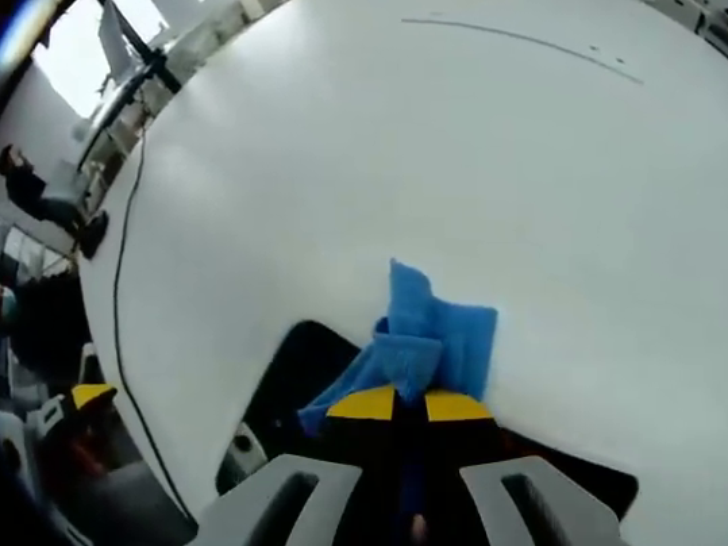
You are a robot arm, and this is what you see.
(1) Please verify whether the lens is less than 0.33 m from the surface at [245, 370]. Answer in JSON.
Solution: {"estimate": true}
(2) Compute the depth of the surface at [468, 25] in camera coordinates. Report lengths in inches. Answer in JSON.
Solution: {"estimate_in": 8.8}
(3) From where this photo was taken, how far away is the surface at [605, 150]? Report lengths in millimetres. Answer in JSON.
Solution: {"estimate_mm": 136}
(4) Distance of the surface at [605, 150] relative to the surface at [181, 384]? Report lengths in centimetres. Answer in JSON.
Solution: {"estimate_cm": 37.2}
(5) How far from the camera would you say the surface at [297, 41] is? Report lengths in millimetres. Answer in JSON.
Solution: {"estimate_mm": 313}
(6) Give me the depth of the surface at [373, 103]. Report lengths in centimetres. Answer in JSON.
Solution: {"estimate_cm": 20.9}
